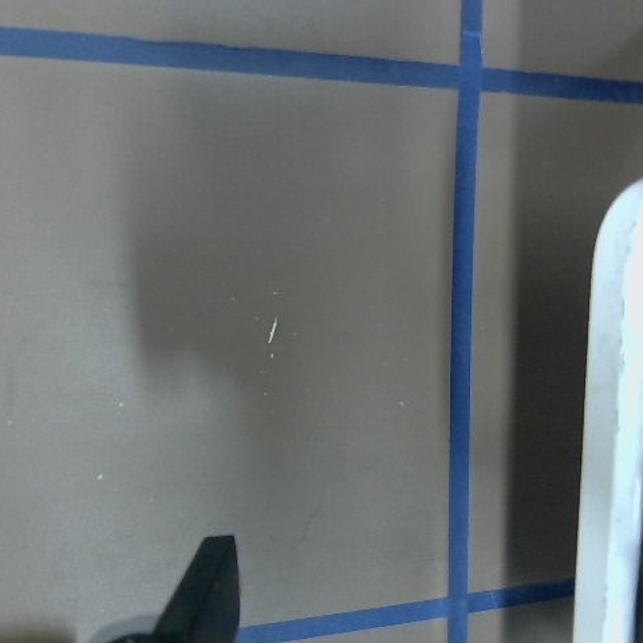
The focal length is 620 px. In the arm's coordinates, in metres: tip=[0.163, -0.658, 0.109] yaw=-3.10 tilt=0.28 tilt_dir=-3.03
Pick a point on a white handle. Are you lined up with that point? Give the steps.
White handle: at (639, 221)
Where the gripper would land: (333, 434)
Error right in the image ≈ 0.045 m
Error up in the image ≈ 0.081 m
Image right, in the arm's axes = (cos(yaw), sin(yaw)) = (cos(-3.10), sin(-3.10)) = (-0.999, -0.042)
Image up, in the arm's axes = (-sin(yaw), cos(yaw)) = (0.042, -0.999)
Move = error right × image right + error up × image up = 0.045 × (-0.999, -0.042) + 0.081 × (0.042, -0.999) = (-0.042, -0.083) m
Goal = tip + move = (0.163, -0.658) + (-0.042, -0.083) = (0.121, -0.741) m
Distance to move = √((-0.042)² + (-0.083)²) = 0.093 m
Lined up (within 0.02 m)? 0.093 ≥ 0.02, so no
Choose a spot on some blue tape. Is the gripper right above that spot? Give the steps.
Blue tape: at (501, 81)
Where the gripper would land: (333, 434)
Error right in the image ≈ 0.077 m
Error up in the image ≈ 0.151 m
Image right, in the arm's axes = (cos(yaw), sin(yaw)) = (cos(-3.10), sin(-3.10)) = (-0.999, -0.042)
Image up, in the arm's axes = (-sin(yaw), cos(yaw)) = (0.042, -0.999)
Move = error right × image right + error up × image up = 0.077 × (-0.999, -0.042) + 0.151 × (0.042, -0.999) = (-0.071, -0.154) m
Goal = tip + move = (0.163, -0.658) + (-0.071, -0.154) = (0.092, -0.812) m
Distance to move = √((-0.071)² + (-0.154)²) = 0.170 m
Lined up (within 0.02 m)? 0.170 ≥ 0.02, so no
